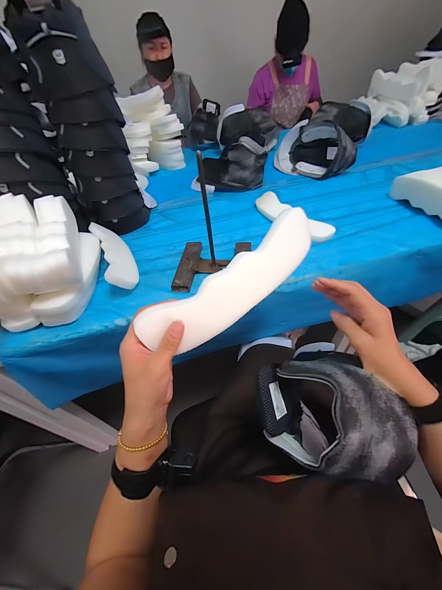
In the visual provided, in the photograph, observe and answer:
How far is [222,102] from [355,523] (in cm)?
281.6

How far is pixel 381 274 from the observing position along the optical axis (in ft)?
1.840

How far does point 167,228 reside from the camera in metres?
0.705

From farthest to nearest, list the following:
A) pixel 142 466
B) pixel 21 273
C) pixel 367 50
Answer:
pixel 367 50 > pixel 21 273 > pixel 142 466

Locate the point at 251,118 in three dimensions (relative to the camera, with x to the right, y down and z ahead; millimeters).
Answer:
(140, -800, 1039)

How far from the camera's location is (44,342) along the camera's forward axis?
44.2cm

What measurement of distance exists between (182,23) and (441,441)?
7.524ft

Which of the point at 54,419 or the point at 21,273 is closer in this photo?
the point at 21,273

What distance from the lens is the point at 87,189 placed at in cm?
58.5

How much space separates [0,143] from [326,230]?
29.96 inches

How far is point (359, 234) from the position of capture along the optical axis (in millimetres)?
594

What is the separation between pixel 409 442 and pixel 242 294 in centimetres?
25.7

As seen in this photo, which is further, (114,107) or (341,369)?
(114,107)

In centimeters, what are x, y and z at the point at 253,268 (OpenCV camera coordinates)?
(4.2, -3.5, 30.0)

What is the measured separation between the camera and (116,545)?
27.2cm

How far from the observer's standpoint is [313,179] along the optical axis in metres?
0.871

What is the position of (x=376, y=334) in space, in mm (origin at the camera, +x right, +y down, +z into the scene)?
(196, 49, 288)

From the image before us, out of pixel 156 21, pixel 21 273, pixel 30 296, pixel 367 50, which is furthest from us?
pixel 367 50

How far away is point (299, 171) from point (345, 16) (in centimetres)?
170.8

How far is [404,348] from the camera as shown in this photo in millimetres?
980

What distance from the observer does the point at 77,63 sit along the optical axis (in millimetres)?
443

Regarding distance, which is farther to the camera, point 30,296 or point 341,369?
point 30,296

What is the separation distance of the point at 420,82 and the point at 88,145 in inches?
65.12
